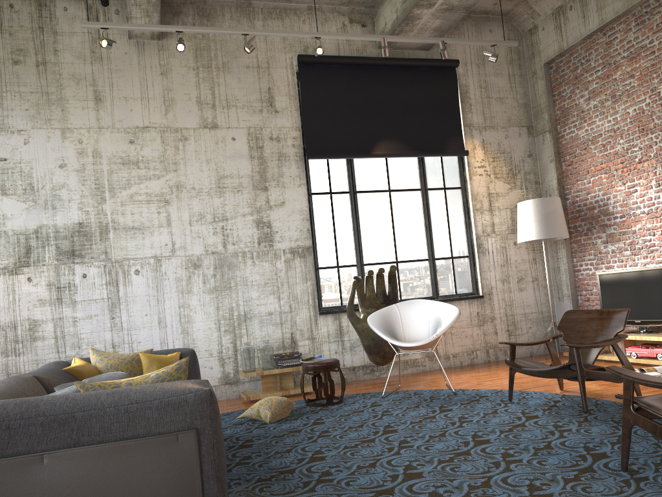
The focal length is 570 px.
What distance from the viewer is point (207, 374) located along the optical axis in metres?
7.23

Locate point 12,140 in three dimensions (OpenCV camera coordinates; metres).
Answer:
(-3.78, -1.50, 6.81)

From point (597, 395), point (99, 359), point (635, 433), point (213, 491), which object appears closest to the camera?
point (213, 491)

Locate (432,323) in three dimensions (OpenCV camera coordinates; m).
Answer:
(1.19, 0.66, 6.68)

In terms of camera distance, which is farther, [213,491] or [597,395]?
[597,395]

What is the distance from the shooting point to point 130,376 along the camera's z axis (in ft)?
14.7

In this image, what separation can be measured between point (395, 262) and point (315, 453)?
14.3 ft

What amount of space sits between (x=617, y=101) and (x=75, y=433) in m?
7.61

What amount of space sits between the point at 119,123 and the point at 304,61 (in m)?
2.58

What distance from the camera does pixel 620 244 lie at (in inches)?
300

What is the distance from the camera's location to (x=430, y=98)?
27.7 ft

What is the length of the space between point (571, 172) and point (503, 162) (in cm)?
97

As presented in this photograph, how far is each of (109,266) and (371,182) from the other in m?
3.70

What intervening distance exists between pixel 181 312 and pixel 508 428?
4.32 metres

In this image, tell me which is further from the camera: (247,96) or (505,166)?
(505,166)

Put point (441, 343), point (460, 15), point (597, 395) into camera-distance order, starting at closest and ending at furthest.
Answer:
point (597, 395) < point (460, 15) < point (441, 343)

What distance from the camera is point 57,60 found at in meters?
7.03

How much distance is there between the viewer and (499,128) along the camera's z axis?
346 inches

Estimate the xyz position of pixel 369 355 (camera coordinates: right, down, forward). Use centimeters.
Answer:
(50, 114, 741)

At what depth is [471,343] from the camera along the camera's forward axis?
8336 mm

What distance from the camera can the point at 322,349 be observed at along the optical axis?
7.69m

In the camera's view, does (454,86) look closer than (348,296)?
No

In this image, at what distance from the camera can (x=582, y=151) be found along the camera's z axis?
8.14m
